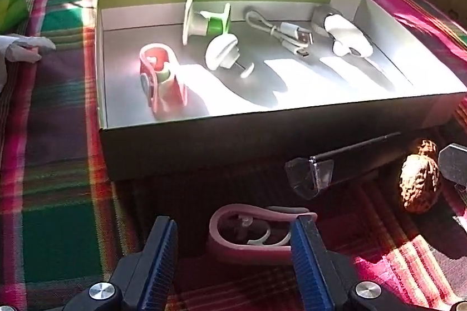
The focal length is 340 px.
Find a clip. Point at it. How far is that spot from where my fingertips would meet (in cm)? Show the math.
Where the fingertips would meet: pixel (231, 226), depth ~ 13.1 cm
Clip: pixel (160, 69), depth ~ 20.1 cm
Forward = object depth - fingertip depth = 20.1 - 13.1 = 7.0 cm
Right of the fingertips ~ -4.3 cm
Down from the fingertips ~ -7.6 cm
Straight-line distance = sqrt(forward**2 + right**2 + down**2) = sqrt(7.0**2 + (-4.3)**2 + (-7.6)**2) = 11.2 cm
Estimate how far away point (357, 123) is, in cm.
18.3
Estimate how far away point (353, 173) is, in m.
0.160
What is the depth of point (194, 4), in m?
0.255
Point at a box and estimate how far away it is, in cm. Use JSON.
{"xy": [287, 89], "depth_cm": 22.6}
